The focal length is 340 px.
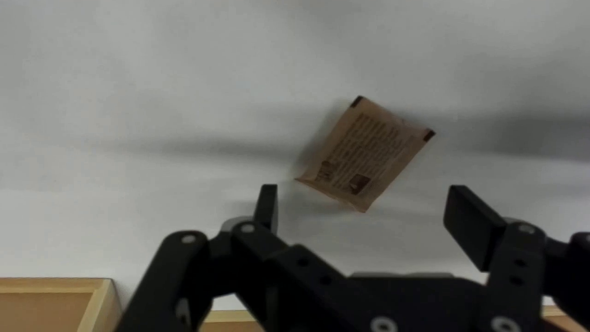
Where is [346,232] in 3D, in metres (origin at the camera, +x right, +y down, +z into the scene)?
(0.031, 0.041, 0.213)

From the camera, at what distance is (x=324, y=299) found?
0.077 metres

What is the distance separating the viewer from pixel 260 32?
0.134m

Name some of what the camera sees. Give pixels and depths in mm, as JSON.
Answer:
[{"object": "bench", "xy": [138, 198], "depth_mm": 180}, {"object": "brown sachet", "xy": [366, 154], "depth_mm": 176}]

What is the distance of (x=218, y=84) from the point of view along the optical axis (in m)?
0.146

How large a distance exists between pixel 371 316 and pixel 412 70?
0.114 metres

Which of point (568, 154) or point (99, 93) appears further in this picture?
point (568, 154)

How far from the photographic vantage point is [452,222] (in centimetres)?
15.8

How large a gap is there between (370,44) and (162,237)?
6.10 inches

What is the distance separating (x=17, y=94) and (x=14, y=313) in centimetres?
13.7

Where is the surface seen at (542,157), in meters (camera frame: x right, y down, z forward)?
(0.137, -0.006, 0.189)

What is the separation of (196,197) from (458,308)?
138 millimetres

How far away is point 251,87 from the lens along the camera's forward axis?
0.485 feet

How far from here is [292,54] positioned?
0.461 ft

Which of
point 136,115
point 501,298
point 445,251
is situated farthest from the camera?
point 445,251

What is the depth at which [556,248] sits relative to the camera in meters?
0.115

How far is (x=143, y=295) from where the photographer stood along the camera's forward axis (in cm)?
8.6

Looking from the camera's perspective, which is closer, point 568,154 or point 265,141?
point 265,141
